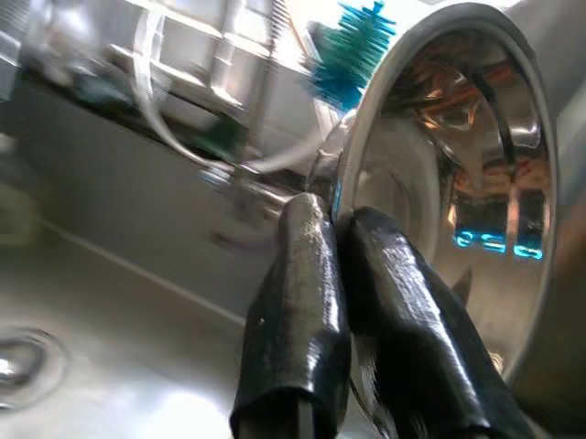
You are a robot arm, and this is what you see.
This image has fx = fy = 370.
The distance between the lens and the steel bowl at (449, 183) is 17.8 cm.
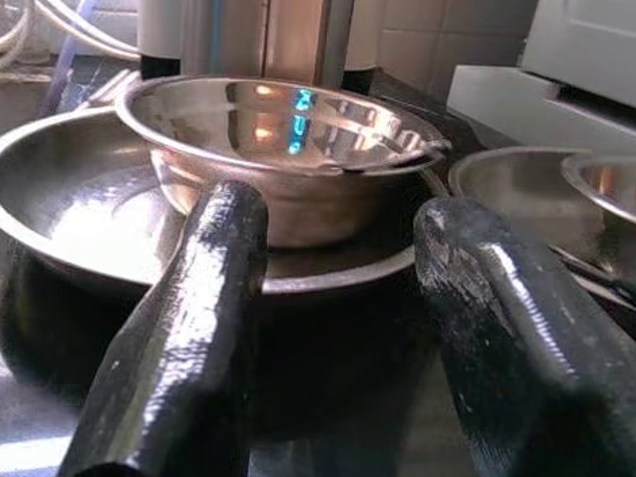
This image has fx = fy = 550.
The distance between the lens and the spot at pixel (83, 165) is 25.1 cm.
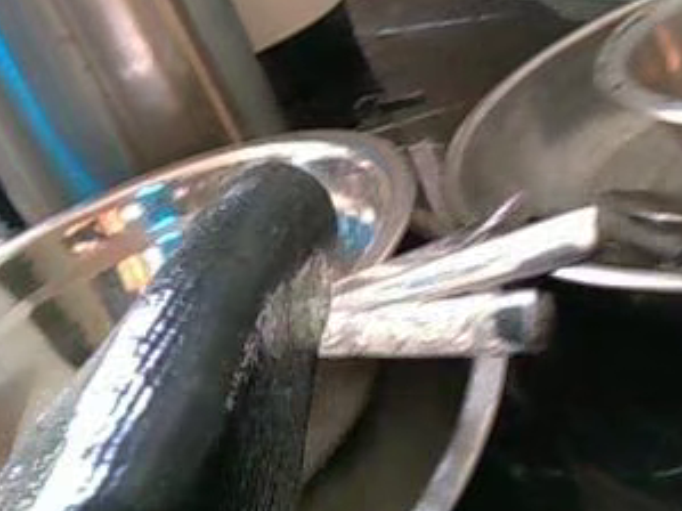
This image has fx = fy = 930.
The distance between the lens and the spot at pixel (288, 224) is 8.5 cm.
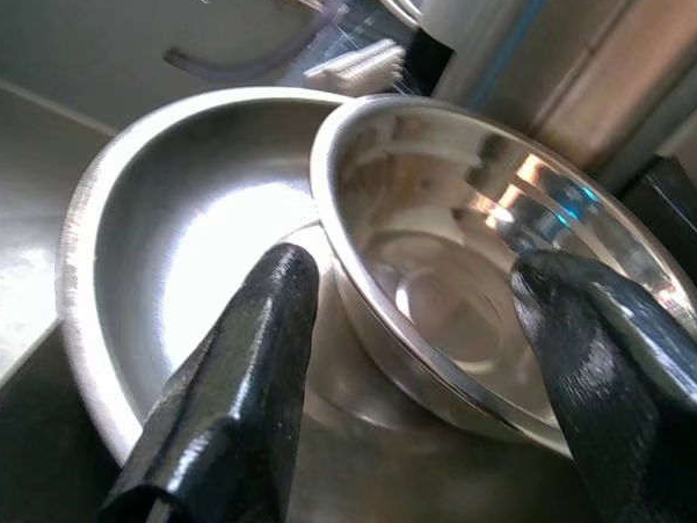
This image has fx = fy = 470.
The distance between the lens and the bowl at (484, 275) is 18.4 cm.
